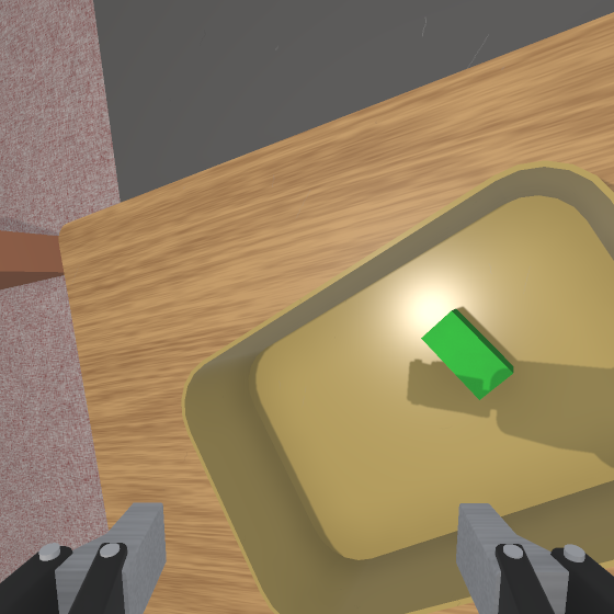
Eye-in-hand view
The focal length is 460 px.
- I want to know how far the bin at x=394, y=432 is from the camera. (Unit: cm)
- About 32.8 cm from the camera.
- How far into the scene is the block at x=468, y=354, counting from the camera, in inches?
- About 11.0 in.
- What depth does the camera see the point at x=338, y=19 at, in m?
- Roughly 0.333 m.
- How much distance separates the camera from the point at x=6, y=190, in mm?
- Maybe 1799 mm.
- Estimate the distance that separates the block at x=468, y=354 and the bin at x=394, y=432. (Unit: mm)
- Looks like 85 mm.
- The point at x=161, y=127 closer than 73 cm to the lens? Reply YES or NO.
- YES
